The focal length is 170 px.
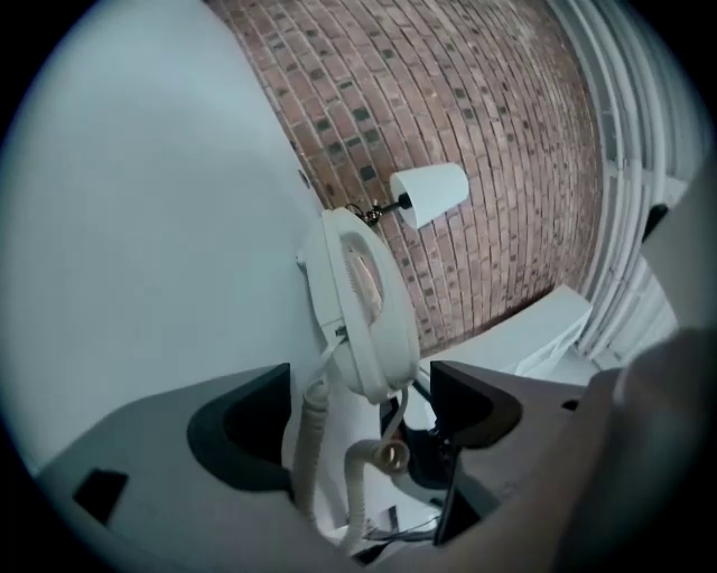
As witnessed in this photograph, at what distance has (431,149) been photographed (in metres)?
0.422

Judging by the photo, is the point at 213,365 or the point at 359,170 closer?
the point at 213,365

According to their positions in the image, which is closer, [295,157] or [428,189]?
[428,189]

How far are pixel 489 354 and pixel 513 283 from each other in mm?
397

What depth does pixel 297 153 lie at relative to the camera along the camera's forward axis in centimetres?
41.3

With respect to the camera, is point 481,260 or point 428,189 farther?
point 481,260

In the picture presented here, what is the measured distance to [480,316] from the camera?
820 millimetres

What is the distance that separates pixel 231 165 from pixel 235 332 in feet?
0.590

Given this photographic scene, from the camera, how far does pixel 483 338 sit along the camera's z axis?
0.788 m

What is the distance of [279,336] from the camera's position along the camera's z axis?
13.4cm

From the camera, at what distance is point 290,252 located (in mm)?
208

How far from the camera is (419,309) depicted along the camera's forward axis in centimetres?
75.5

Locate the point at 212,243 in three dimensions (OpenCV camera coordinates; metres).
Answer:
(-0.108, -0.030, 0.099)

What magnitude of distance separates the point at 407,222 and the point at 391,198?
4.25 inches

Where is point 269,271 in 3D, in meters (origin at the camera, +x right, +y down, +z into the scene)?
(-0.090, -0.012, 0.154)

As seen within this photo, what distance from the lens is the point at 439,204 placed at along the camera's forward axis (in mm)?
363

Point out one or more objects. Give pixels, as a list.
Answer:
- coiled cord (308, 437)

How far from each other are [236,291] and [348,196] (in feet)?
1.563
